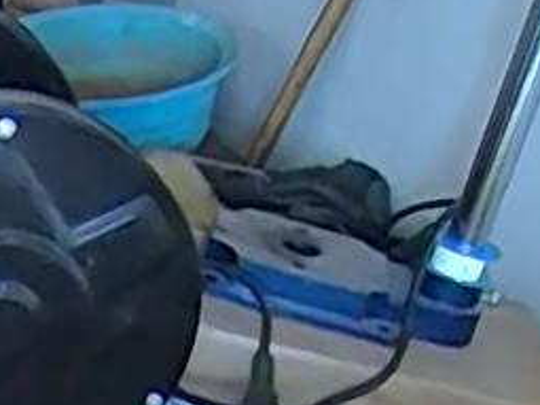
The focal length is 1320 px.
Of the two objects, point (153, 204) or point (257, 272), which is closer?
point (153, 204)

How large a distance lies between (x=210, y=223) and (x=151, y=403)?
0.846ft

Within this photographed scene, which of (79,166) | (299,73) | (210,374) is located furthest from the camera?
(299,73)

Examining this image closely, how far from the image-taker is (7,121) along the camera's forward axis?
65.4 cm

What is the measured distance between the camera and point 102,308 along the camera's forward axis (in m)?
0.707

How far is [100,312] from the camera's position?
2.320 ft

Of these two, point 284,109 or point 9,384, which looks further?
point 284,109

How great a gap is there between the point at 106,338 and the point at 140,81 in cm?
98.9

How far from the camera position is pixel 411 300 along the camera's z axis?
96.7 cm

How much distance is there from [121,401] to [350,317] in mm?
228

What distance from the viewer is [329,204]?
1.181 metres

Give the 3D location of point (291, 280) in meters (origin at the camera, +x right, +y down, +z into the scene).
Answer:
(0.014, 0.054, 0.915)

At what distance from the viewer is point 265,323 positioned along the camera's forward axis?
2.861 ft

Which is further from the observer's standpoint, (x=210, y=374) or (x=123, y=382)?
(x=210, y=374)

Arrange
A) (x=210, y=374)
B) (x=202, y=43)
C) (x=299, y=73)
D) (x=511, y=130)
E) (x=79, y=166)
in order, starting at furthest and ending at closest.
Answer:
(x=202, y=43) → (x=299, y=73) → (x=511, y=130) → (x=210, y=374) → (x=79, y=166)

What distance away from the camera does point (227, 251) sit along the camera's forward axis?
0.921 meters

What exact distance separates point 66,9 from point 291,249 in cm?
99.2

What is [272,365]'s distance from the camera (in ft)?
2.824

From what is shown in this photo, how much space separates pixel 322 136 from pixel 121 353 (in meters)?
1.082

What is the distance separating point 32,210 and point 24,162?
0.089ft

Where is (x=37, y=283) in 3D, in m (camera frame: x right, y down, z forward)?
(-0.122, 0.042, 0.683)

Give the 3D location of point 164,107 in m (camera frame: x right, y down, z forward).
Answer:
(-0.122, -0.110, 1.515)

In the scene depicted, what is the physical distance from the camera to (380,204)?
4.276 feet
